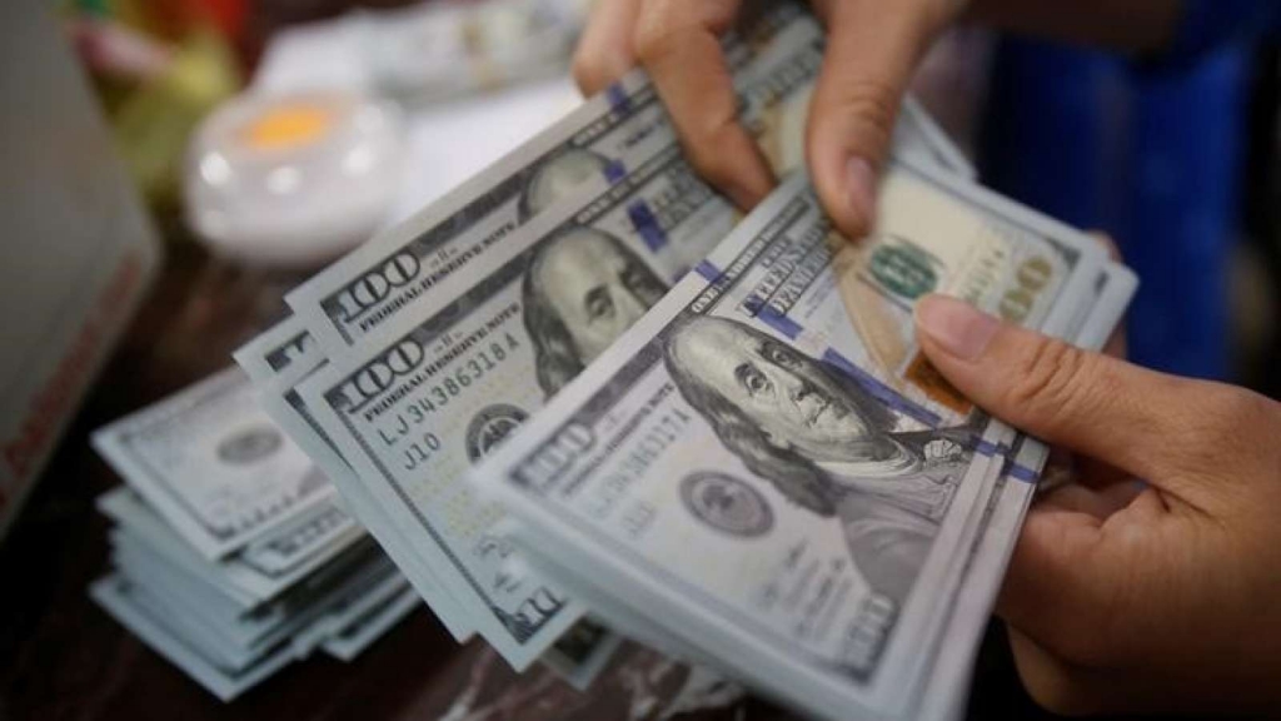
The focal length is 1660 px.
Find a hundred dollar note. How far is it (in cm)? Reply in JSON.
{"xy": [527, 356], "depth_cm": 34.7}
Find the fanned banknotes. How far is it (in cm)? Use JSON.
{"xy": [796, 439], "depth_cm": 32.3}
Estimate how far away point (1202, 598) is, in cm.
31.8
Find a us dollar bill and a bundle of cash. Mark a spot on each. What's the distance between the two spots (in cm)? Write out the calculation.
Us dollar bill: pixel (564, 178), depth ~ 36.6 cm
Bundle of cash: pixel (234, 543), depth ~ 36.4 cm
Offset across the image ~ 10.8 cm
Depth offset = 36.6 - 36.4 = 0.2 cm
Straight-line distance = sqrt(offset across the image**2 + depth offset**2) = sqrt(10.8**2 + 0.2**2) = 10.8 cm
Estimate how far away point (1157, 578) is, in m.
0.32
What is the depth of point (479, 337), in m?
0.34
